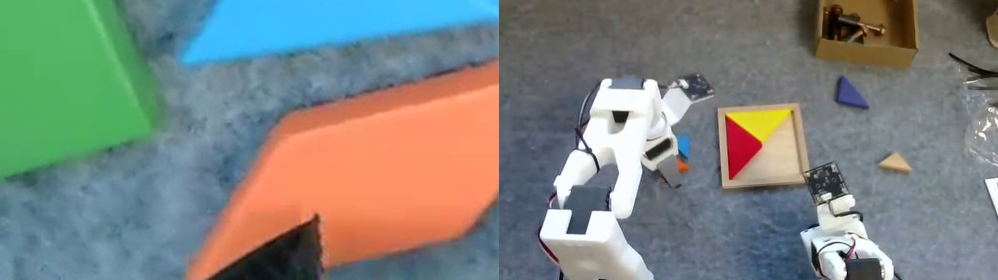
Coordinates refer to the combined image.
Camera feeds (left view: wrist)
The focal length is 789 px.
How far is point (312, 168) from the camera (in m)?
0.125
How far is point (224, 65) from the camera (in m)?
0.125
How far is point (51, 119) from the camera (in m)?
0.119
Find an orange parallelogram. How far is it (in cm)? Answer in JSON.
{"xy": [403, 160], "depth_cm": 12.5}
